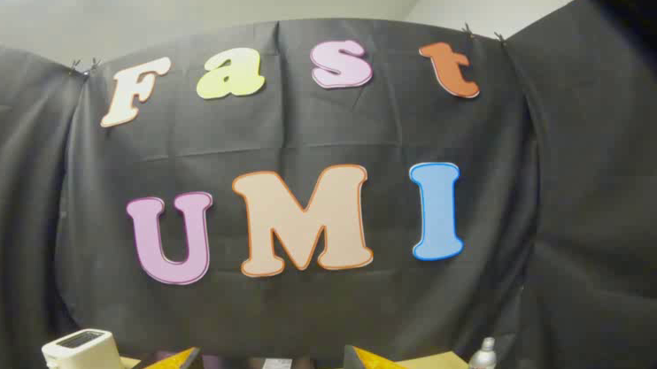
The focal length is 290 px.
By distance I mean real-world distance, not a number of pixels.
The spot at column 371, row 351 lies at a distance from the spot at column 323, row 69 of about 0.986 meters.
The spot at column 323, row 69 is at a depth of 0.860 meters.
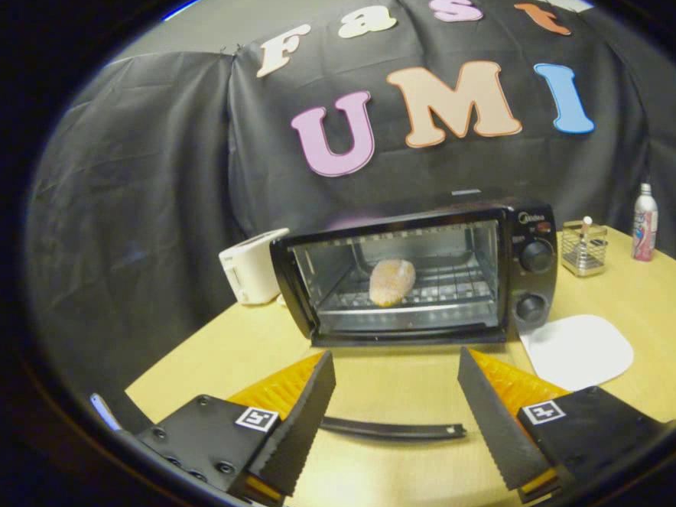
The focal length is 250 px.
The white plate at column 576, row 350 lies at a distance from the white toaster at column 252, row 267 of about 0.639 meters.
The white plate at column 576, row 350 is at a depth of 0.173 meters.
